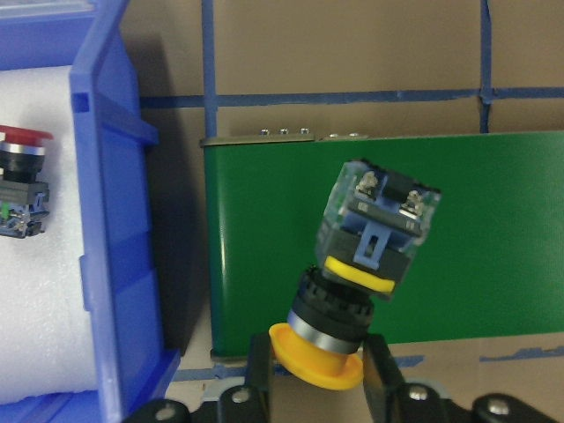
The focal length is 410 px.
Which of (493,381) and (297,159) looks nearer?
(297,159)

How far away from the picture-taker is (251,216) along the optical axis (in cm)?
28.7

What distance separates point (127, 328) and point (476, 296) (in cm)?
24.4

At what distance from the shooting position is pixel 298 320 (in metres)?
0.15

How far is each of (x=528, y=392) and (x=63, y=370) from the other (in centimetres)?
41.0

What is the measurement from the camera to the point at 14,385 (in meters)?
0.32

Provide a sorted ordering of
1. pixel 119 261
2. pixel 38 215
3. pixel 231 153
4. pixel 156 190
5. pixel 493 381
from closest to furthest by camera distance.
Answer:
pixel 119 261
pixel 231 153
pixel 38 215
pixel 156 190
pixel 493 381

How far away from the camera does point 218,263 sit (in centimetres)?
28.7

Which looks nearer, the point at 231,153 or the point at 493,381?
the point at 231,153

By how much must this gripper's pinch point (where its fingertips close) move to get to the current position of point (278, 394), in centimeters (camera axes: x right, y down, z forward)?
(-1.8, 10.5, 20.6)

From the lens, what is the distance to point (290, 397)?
36.7 cm

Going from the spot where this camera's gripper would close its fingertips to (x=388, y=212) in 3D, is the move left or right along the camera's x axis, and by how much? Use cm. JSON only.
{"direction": "right", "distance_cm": 2.5}

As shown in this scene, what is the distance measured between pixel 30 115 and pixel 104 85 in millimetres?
114

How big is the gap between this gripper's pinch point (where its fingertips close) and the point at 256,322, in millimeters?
134

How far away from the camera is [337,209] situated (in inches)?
6.00

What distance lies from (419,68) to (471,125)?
0.07 metres

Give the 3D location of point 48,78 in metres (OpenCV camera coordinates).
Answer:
(-0.184, -0.105, 0.319)

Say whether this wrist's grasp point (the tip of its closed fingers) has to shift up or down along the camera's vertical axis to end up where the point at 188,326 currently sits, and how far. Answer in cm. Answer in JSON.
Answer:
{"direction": "down", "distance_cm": 4.2}

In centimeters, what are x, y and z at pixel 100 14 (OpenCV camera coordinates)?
(-11.9, -12.8, 26.3)

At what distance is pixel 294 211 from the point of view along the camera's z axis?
0.29 m

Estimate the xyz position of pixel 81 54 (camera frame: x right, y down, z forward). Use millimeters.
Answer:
(-113, -89, 227)

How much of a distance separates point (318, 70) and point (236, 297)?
206 mm

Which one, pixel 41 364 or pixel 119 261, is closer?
pixel 119 261

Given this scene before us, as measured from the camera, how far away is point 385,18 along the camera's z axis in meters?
0.36

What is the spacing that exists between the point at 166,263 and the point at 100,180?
0.15 meters

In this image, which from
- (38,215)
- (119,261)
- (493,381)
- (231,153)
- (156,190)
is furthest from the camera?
(493,381)

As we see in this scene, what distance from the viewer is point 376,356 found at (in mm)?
138
